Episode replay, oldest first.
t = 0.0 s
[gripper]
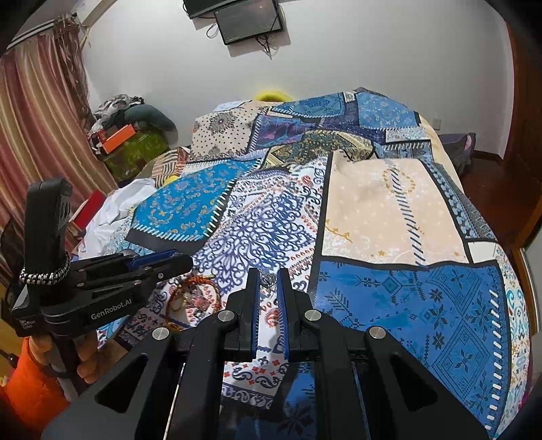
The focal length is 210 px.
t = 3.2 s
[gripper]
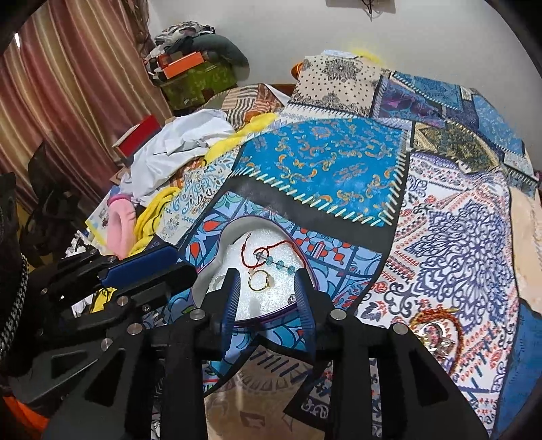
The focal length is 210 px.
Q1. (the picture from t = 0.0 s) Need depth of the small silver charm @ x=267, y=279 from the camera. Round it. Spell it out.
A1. Seventeen centimetres.

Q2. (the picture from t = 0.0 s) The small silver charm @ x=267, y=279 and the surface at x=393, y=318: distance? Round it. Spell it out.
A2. Eleven centimetres.

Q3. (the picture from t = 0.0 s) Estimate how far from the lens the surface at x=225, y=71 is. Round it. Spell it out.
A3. One hundred eighteen centimetres.

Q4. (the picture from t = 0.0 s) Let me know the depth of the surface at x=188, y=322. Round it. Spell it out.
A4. Sixteen centimetres.

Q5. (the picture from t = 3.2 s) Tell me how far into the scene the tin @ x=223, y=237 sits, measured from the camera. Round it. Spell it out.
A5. Nineteen centimetres.

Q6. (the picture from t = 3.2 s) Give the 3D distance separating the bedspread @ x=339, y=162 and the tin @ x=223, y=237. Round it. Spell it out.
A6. Seventeen centimetres.

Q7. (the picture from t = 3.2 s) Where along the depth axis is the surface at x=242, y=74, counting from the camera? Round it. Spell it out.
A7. One hundred forty-one centimetres.

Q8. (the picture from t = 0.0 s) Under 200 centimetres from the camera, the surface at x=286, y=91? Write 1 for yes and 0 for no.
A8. 1

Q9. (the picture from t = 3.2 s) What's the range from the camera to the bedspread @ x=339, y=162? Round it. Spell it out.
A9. Twenty-five centimetres.

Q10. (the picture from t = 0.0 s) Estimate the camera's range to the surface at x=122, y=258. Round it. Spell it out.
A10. Seventeen centimetres.

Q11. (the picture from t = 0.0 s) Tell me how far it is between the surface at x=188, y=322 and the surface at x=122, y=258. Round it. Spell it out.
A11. Nine centimetres.

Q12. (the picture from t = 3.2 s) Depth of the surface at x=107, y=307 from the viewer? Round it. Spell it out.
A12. Eight centimetres.

